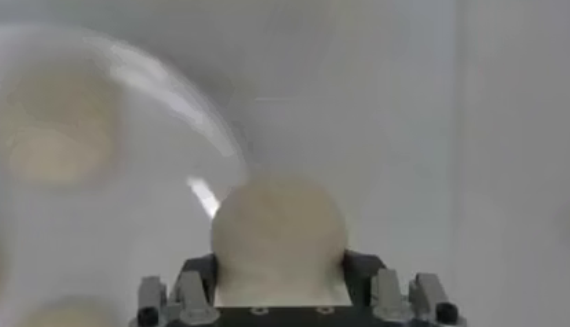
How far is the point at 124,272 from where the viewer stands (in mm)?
320

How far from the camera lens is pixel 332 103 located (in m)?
0.385

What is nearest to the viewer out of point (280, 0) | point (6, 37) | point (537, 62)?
point (6, 37)

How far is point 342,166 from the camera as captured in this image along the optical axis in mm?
390

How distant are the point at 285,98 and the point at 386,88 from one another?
9.7 cm

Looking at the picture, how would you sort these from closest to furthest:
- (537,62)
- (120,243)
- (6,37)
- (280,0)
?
1. (6,37)
2. (120,243)
3. (280,0)
4. (537,62)

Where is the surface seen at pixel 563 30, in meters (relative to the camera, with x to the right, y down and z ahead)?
(0.233, -0.111, 0.389)

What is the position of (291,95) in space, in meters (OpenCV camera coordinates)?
(0.004, -0.055, 0.370)

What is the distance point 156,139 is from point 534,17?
1.139ft

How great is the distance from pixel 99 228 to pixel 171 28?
0.506ft

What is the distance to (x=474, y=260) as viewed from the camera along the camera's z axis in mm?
446

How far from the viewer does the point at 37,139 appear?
0.295 m

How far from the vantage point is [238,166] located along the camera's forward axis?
0.347m

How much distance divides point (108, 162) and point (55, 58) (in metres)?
0.078

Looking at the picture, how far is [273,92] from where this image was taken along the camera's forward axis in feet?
1.192

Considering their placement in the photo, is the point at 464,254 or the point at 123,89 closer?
the point at 123,89

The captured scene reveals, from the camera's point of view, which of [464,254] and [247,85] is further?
[464,254]

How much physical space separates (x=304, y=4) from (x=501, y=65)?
205 millimetres

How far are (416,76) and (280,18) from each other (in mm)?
139

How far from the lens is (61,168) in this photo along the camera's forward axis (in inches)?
11.89

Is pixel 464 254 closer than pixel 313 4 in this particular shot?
No

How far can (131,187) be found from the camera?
0.320m

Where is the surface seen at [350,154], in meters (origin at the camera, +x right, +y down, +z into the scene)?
(0.055, -0.008, 0.393)
